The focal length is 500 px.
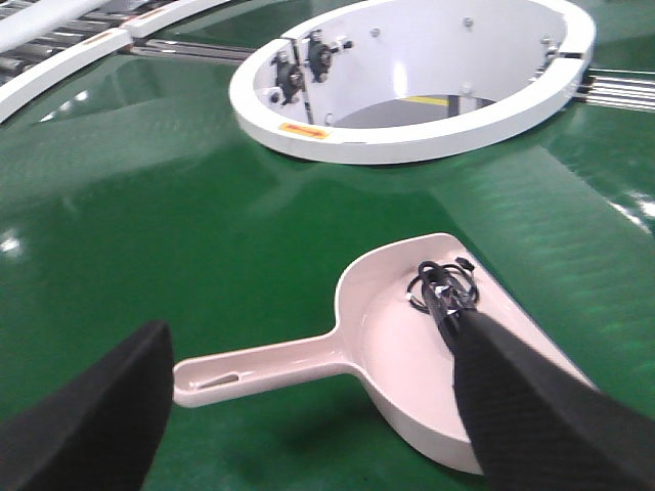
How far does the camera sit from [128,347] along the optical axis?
0.352 ft

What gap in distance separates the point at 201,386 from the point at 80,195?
1.664 feet

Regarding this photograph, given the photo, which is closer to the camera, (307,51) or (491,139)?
(491,139)

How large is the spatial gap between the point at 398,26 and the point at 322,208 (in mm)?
684

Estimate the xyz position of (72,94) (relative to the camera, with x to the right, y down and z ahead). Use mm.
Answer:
(-526, -278, 1104)

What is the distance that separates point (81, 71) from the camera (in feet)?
4.000

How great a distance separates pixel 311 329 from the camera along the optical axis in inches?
18.53

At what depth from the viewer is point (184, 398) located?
322mm

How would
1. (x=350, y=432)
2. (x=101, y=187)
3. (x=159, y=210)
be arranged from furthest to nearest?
(x=101, y=187), (x=159, y=210), (x=350, y=432)

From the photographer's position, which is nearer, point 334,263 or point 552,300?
point 552,300

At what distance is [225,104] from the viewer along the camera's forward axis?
91.3 cm

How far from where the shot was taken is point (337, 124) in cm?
119.0

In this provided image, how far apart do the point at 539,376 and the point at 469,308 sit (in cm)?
35.0

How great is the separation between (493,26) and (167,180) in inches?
29.03

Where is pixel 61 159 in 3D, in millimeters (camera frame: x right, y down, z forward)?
(-424, -107, 854)

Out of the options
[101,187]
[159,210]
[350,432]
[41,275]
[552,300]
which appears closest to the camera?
[350,432]

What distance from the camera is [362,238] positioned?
0.559m

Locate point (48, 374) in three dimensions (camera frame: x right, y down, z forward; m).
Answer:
(-0.253, 0.145, 0.484)

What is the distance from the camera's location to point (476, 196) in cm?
58.2

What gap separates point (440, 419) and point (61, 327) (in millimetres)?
391

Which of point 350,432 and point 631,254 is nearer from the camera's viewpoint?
point 350,432

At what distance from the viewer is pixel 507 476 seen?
0.095 m

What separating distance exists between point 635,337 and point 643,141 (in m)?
0.311
